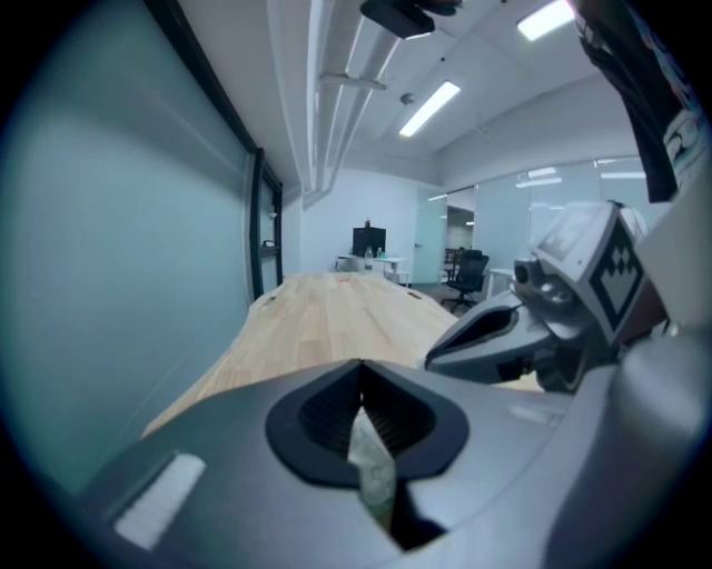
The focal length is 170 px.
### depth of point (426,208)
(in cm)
361.0

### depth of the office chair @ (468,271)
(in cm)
267.9

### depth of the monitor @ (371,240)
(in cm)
254.2

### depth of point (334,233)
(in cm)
321.1

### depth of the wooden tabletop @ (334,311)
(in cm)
59.5

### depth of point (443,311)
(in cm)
61.7

